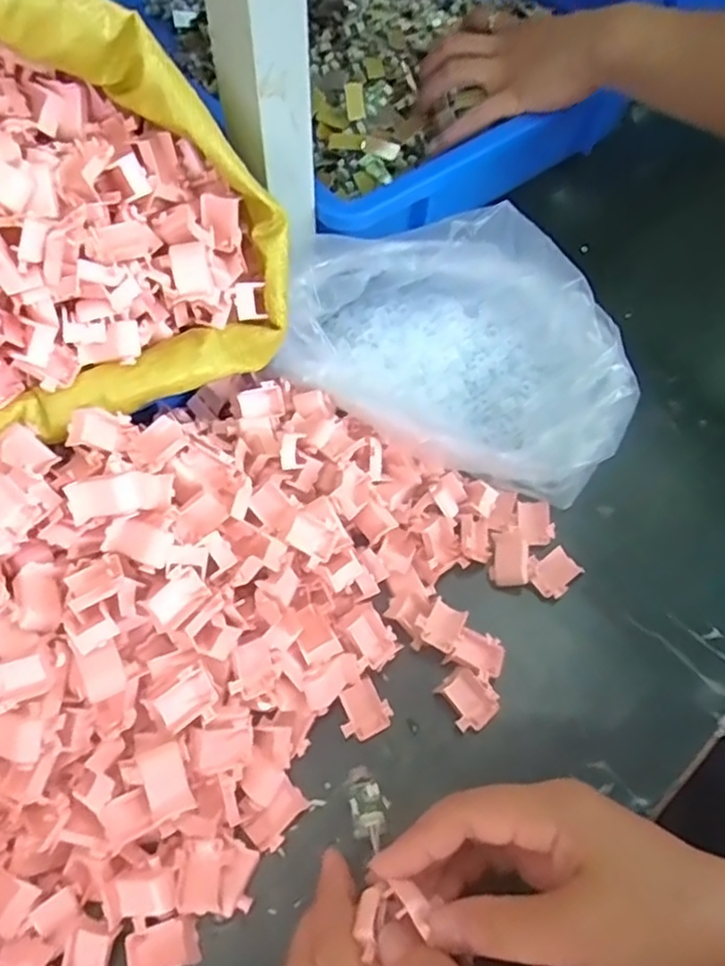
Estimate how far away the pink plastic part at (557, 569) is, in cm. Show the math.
Edges: (537, 591), (571, 558)
Real size ≈ 3.0 cm
Apparent size = √((571 − 537)² + (591 − 558)²) = 47 px
Focal length ≈ 680 px
Depth = focal length × real size ÷ apparent size = 680 × 3.0 ÷ 47 = 43.4 cm
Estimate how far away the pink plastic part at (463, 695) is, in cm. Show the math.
Edges: (445, 678), (489, 721)
Real size ≈ 3.5 cm
Apparent size = √((489 − 445)² + (721 − 678)²) = 62 px
Depth = focal length × real size ÷ apparent size = 680 × 3.5 ÷ 62 = 38.4 cm
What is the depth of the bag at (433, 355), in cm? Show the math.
Edges: (310, 246), (634, 413)
Real size ≈ 24.6 cm
Apparent size = √((634 − 310)² + (413 − 246)²) = 365 px
Depth = focal length × real size ÷ apparent size = 680 × 24.6 ÷ 365 = 45.8 cm
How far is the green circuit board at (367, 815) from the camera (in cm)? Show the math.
Edges: (360, 765), (376, 853)
Real size ≈ 4.1 cm
Apparent size = √((376 − 360)² + (853 − 765)²) = 89 px
Depth = focal length × real size ÷ apparent size = 680 × 4.1 ÷ 89 = 31.3 cm
